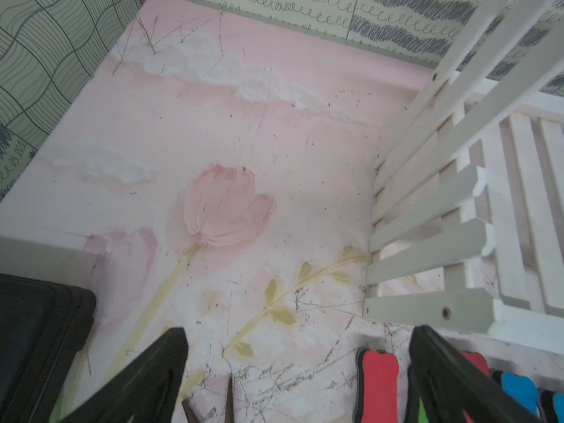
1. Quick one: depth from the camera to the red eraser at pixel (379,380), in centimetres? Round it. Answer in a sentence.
It's roughly 23 centimeters from the lens.
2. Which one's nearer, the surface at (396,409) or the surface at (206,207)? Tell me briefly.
Should be the surface at (396,409).
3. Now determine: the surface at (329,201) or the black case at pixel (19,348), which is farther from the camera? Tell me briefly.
The surface at (329,201), I'd say.
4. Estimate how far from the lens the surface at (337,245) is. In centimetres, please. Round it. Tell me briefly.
Approximately 29 centimeters.
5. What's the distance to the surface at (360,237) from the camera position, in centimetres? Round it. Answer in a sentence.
I'd estimate 30 centimeters.
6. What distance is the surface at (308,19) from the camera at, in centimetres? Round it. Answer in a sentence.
The camera is 43 centimeters from the surface at (308,19).
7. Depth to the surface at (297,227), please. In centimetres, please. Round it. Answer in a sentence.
It's 30 centimeters away.
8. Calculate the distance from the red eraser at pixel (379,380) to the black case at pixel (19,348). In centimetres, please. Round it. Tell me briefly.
Close to 30 centimeters.
